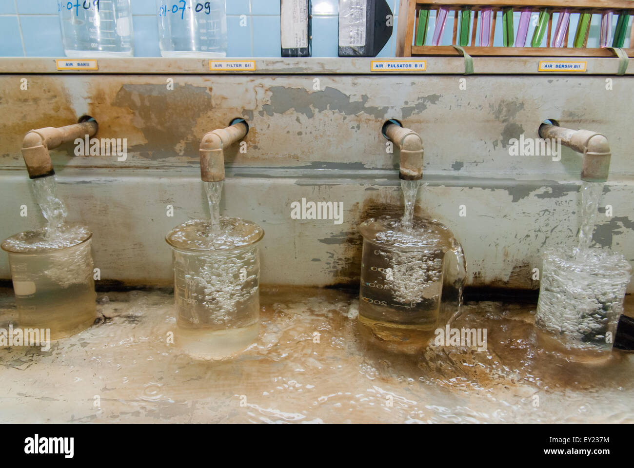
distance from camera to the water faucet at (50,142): 67.4 cm
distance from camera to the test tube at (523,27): 76.3 cm
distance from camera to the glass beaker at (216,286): 66.3 cm
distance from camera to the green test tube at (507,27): 75.9 cm
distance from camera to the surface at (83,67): 73.5 cm
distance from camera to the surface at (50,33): 104.3 cm
